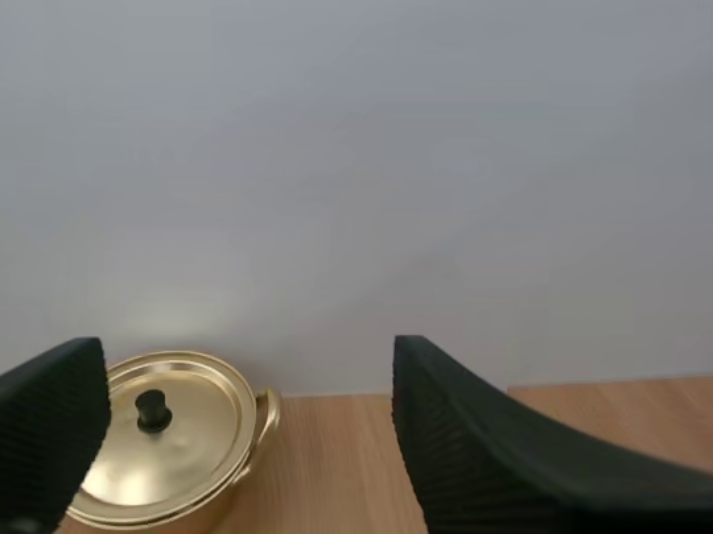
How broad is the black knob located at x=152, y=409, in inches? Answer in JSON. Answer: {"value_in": 1.0}
